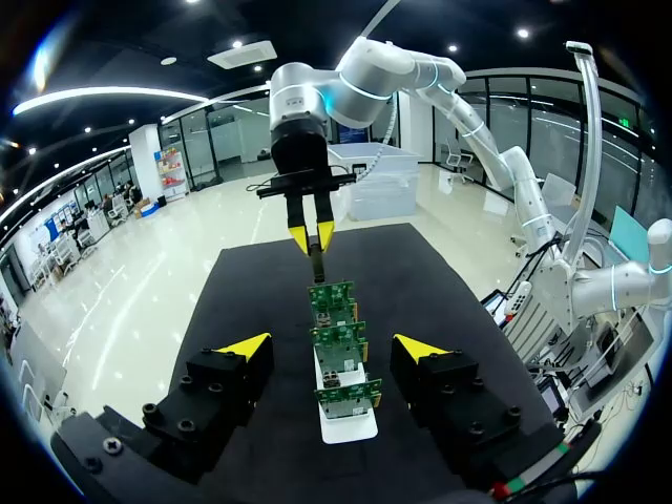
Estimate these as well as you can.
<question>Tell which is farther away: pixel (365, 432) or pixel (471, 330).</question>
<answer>The more distant is pixel (471, 330).</answer>
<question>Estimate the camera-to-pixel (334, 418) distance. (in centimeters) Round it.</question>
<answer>Around 24 cm.</answer>
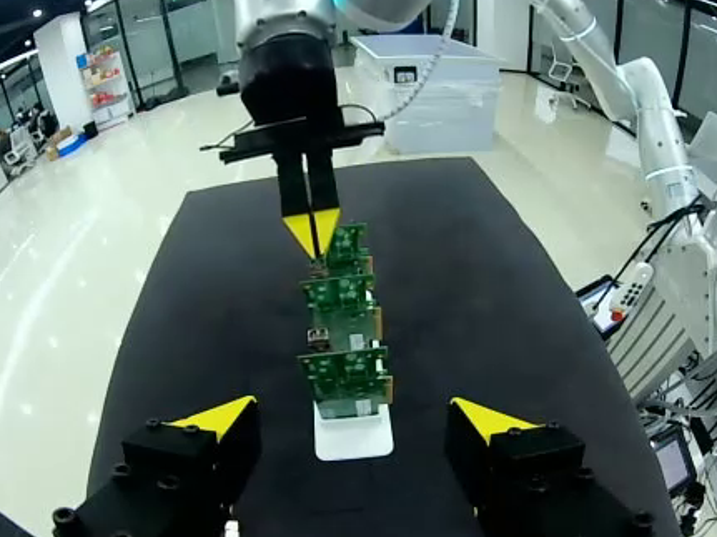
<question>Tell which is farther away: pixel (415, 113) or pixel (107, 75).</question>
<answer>The more distant is pixel (107, 75).</answer>
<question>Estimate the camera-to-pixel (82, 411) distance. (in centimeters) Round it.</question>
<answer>Around 114 cm.</answer>
